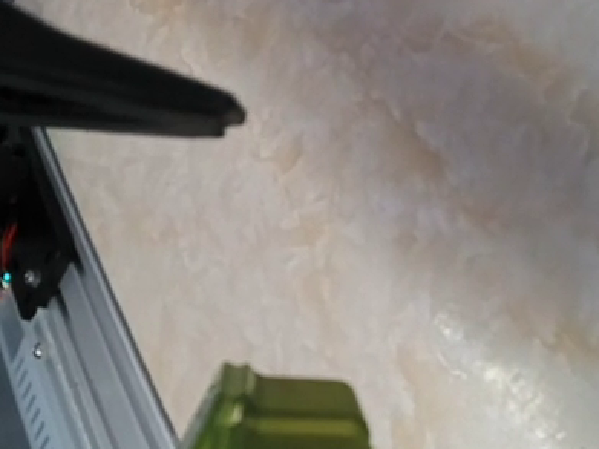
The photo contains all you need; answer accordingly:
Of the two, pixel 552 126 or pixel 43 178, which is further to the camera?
pixel 43 178

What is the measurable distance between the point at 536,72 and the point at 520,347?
9.0cm

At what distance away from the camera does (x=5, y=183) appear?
1.664 ft

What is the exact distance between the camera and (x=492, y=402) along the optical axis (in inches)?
9.72

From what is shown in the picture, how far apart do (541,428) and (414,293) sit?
0.068 m

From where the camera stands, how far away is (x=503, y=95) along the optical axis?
0.854ft

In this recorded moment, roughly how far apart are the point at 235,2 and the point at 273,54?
0.158 ft

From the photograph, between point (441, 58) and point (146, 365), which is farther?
point (146, 365)

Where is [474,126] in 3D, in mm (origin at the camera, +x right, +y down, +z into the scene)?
(61, -34, 268)

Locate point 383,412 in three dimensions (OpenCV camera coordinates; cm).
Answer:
(3.1, 6.8, 27.9)

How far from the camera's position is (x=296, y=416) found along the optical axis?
0.392 ft

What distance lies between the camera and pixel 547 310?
0.238 m

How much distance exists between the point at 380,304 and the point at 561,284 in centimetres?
7.4

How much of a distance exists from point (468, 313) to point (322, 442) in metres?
0.159

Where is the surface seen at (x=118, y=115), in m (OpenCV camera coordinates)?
(-0.036, -0.022, 0.152)

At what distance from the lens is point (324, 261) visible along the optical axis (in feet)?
1.024

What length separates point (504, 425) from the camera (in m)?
0.242

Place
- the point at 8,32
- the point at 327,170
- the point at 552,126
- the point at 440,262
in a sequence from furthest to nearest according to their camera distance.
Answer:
the point at 327,170 > the point at 440,262 > the point at 552,126 > the point at 8,32

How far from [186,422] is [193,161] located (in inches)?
5.06

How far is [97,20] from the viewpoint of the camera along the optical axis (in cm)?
49.6

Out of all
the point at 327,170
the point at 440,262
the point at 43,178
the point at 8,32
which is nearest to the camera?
the point at 8,32

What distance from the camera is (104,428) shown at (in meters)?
0.414

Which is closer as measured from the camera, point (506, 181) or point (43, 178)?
point (506, 181)
